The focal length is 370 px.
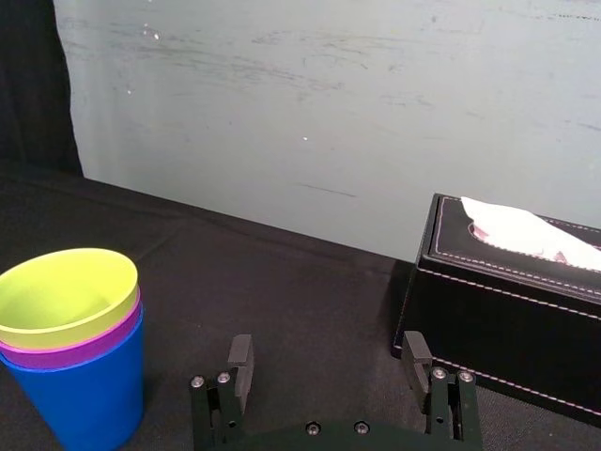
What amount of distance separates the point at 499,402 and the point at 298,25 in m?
0.583

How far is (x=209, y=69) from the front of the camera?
0.684 meters

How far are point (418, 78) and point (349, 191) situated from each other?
21.9cm

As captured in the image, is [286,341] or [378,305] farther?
[378,305]

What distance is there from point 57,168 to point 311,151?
21.16 inches

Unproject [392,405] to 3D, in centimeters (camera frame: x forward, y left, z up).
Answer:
(25.4, -6.1, -12.0)

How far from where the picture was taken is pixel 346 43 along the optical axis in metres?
0.578

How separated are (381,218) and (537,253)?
1.374 ft

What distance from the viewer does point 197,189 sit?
0.815 metres

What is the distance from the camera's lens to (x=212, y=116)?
2.375 ft

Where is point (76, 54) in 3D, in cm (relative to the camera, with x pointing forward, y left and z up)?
(78.3, 48.7, 38.0)

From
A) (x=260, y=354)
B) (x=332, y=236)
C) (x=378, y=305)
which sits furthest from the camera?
(x=332, y=236)

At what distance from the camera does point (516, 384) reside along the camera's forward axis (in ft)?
0.859

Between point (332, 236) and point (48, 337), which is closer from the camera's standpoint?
point (48, 337)

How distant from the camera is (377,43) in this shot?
56.2 centimetres

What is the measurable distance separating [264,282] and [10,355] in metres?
0.223

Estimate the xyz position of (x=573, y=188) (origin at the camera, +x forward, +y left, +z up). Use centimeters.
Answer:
(54.4, -40.0, 6.4)

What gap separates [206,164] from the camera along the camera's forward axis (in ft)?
2.554

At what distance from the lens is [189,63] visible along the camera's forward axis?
2.279 ft

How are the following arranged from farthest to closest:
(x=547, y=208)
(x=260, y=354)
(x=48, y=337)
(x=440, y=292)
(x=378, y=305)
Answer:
(x=547, y=208)
(x=378, y=305)
(x=260, y=354)
(x=440, y=292)
(x=48, y=337)

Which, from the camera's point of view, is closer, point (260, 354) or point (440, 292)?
point (440, 292)

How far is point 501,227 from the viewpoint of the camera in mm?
276

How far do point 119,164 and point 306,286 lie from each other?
70.5cm
